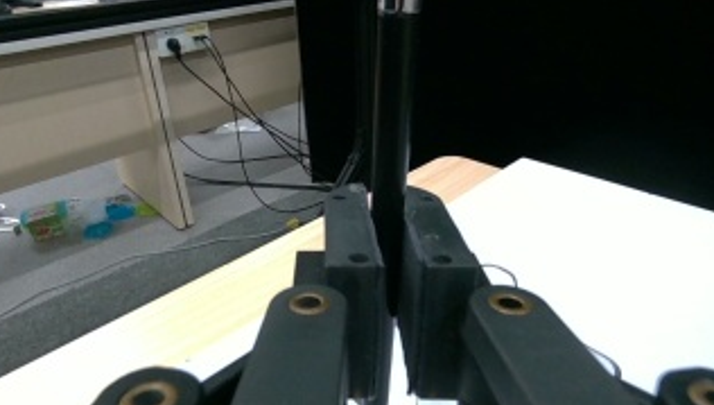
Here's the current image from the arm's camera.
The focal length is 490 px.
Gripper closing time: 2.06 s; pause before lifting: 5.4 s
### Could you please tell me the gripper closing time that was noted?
2.06 s

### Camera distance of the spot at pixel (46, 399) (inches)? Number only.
12.9

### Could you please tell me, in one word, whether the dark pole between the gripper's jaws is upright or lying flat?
Upright

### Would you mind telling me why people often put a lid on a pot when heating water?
A lid keeps heat and steam in, so the water boils faster and uses less energy.

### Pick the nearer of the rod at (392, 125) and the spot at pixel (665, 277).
rod at (392, 125)

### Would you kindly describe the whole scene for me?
A dark gripper with two jaws is in the foreground, with a dark pole between them, over a light wooden table with a white surface on it. Behind it are a desk with cables hanging from a power outlet and some colourful items on a grey floor. A large black area fills the upper right of the view.

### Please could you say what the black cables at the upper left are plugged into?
The black cables are plugged into a white power outlet on the side of the desk.

